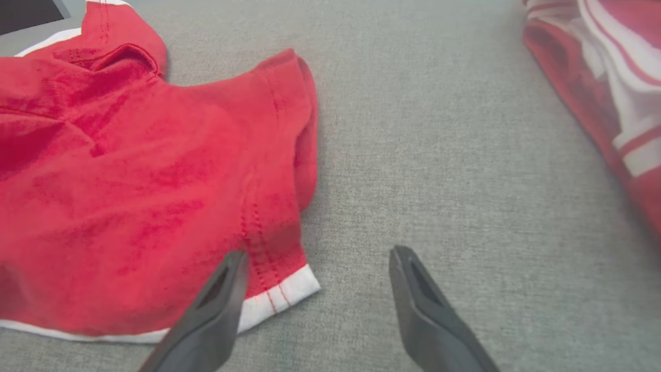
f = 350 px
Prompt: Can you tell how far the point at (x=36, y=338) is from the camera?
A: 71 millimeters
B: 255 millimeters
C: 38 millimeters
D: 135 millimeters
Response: D

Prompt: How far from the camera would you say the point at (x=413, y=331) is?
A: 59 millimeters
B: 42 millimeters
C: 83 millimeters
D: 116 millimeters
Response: C

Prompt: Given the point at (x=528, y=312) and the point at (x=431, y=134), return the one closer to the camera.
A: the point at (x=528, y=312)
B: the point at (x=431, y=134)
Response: A

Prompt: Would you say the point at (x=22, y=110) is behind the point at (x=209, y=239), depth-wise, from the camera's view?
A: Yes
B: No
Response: A

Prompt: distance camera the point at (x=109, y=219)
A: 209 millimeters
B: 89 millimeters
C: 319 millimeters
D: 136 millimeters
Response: D

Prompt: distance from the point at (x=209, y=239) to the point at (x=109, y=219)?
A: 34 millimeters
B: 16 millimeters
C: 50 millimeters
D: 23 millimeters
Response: C

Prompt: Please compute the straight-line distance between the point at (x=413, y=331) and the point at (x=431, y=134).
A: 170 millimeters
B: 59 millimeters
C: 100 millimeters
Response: C

